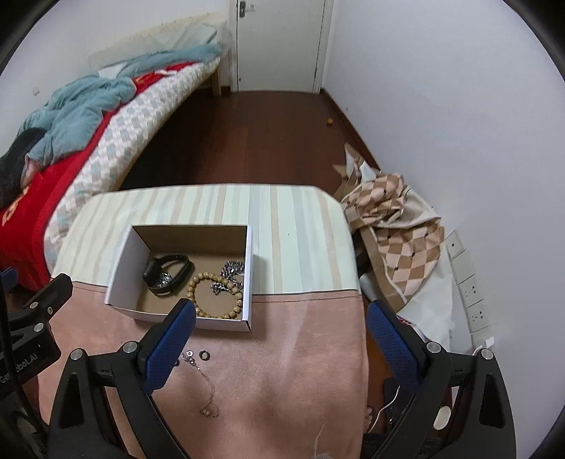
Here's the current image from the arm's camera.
Pixel x=352, y=168 — depth? 81.0 cm.
Range to the checkered cloth at x=399, y=219? 67.3 cm.
How far off is pixel x=291, y=399 from whoever took this picture? 21.8 cm.
pixel x=115, y=288 further than 49 cm from cam
Yes or no? No.
How far away does pixel x=200, y=291 sit from the point where this was shot? 28.9 cm.
How far is pixel x=228, y=138 from me, looking through this camera? 130.8 cm.
I'd like the distance from the camera to pixel x=150, y=164. 113.5 cm.
